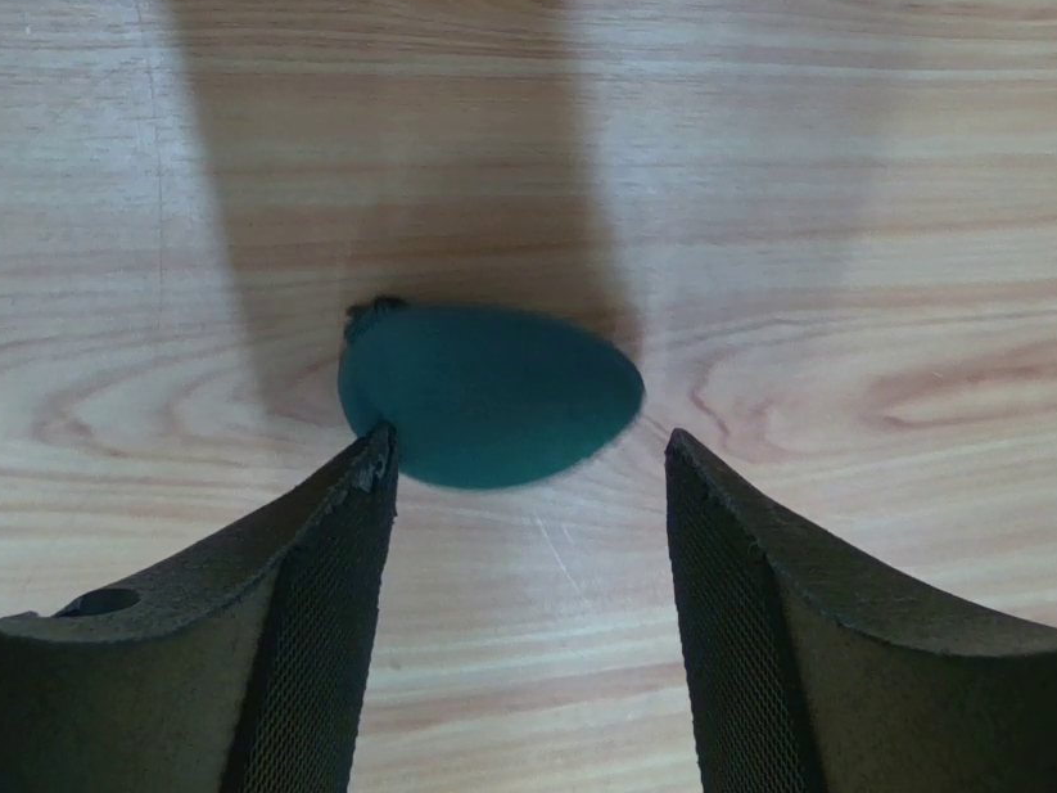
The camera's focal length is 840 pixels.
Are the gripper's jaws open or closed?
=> Open
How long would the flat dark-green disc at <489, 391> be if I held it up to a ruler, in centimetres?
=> 5.4 cm.
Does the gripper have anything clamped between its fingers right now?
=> No, the fingers are apart and nothing is clamped between them.
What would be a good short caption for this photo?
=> Dark green teardrop-shaped object on wood grain
